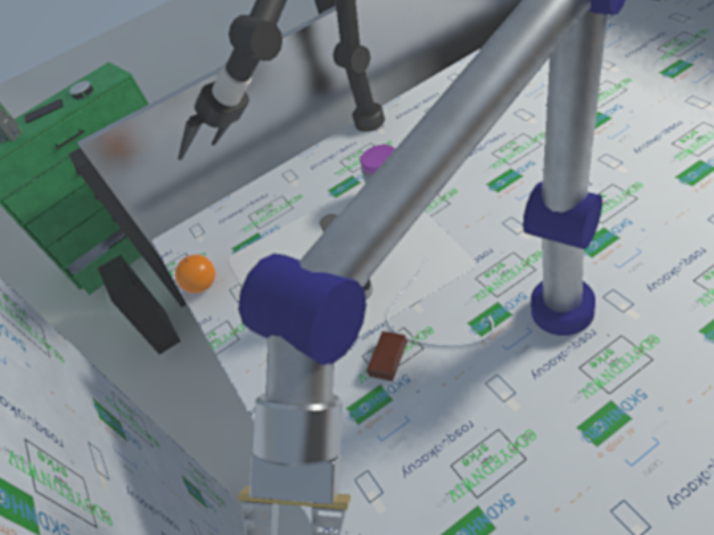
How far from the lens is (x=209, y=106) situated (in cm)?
91.1

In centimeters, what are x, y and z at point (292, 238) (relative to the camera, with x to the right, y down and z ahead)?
(-12.0, -5.4, 112.3)

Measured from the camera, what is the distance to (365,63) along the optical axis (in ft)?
3.897

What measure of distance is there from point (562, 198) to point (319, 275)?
36.4cm

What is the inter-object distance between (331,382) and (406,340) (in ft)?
1.464

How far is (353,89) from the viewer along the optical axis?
1.230 meters

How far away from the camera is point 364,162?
1.061 meters

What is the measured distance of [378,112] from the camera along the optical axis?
1.268 meters

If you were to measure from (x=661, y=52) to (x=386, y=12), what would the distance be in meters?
0.578

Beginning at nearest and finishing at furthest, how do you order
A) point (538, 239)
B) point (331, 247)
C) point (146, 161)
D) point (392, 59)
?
point (331, 247) < point (538, 239) < point (146, 161) < point (392, 59)

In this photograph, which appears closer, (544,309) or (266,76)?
(544,309)

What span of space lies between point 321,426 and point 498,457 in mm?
391

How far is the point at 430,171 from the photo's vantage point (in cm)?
47.7

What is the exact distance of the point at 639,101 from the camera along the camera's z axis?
1.134 metres

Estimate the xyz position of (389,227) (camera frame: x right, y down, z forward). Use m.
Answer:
(0.025, -0.031, 0.466)

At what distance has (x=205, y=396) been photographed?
2.129m

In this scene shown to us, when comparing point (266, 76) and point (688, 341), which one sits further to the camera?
point (266, 76)

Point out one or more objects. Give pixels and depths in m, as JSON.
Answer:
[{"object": "block", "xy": [386, 356], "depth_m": 0.867}]
